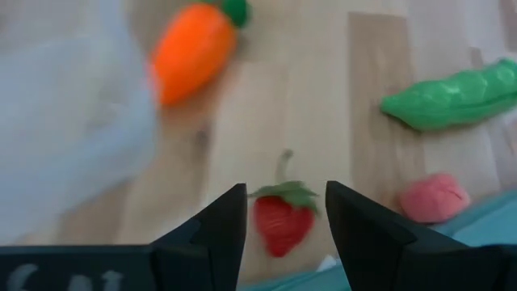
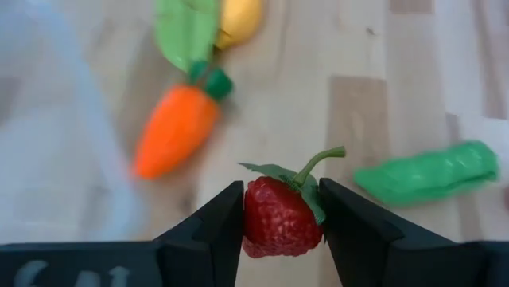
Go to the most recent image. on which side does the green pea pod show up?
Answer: right
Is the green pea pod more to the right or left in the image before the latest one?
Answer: right
